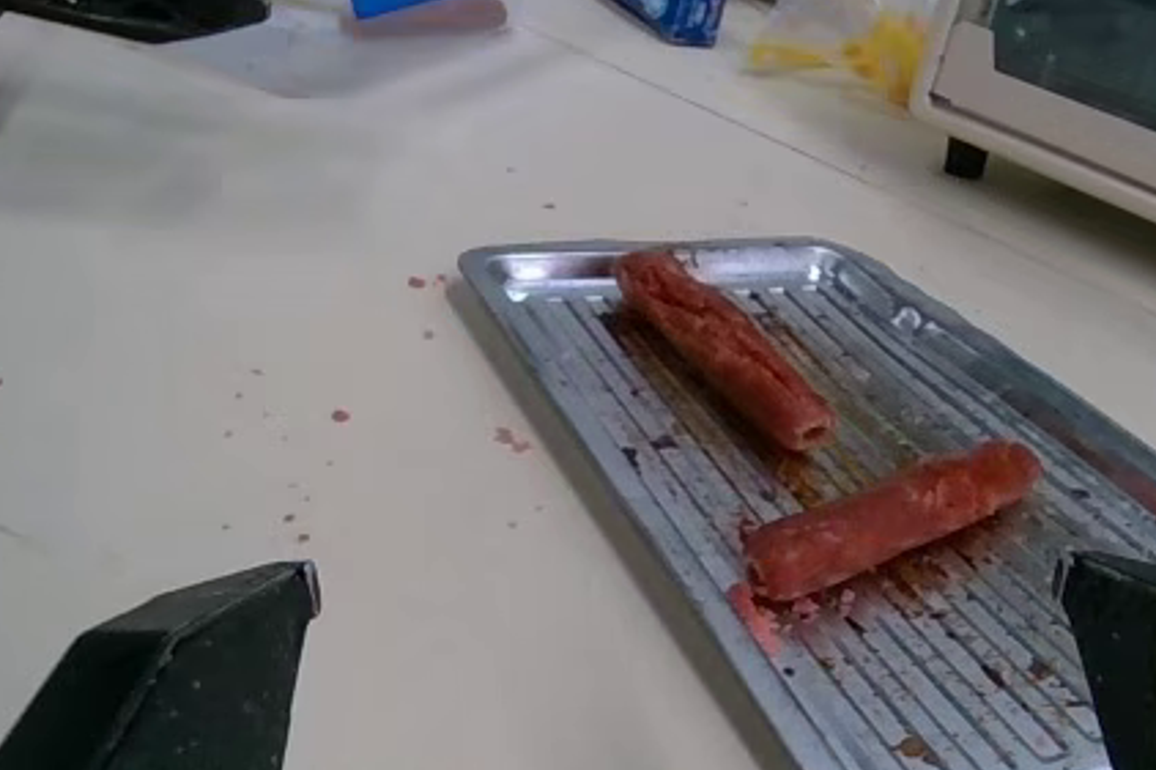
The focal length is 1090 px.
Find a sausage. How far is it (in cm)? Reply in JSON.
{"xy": [710, 332], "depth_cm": 28.4}
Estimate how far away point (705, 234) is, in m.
0.401
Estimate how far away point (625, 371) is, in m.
0.292
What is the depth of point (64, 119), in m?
0.368
